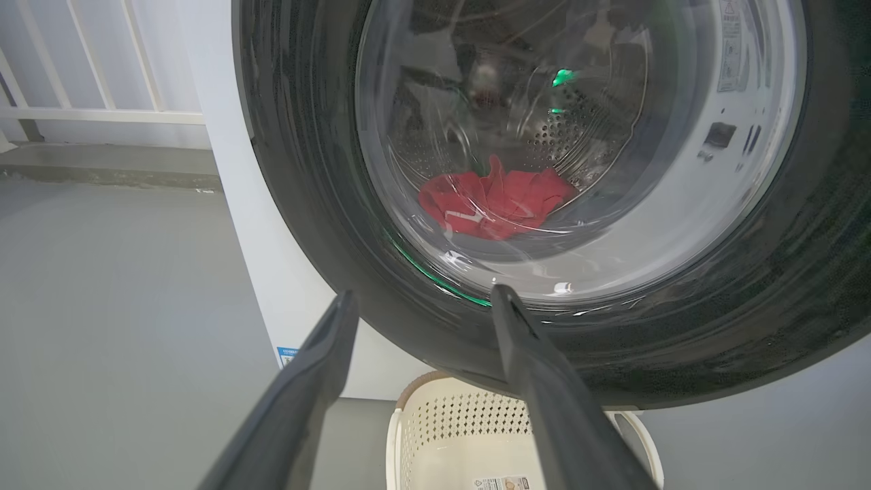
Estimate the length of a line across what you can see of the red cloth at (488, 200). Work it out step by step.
True size: about 13.9 cm
Opposite edges: (438, 221), (557, 174)
Apparent size = sqrt((557 - 438)^2 + (221 - 174)^2) = 128 px
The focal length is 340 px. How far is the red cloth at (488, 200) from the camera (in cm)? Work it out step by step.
Distance = focal length * true size / apparent size = 340 * 13.9 / 128 = 36.9 cm
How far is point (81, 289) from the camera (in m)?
0.644
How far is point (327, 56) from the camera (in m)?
0.252
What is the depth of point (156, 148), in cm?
105.2
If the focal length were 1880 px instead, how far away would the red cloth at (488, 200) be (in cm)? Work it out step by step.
Distance = focal length * true size / apparent size = 1880 * 13.9 / 128 = 204.2 cm
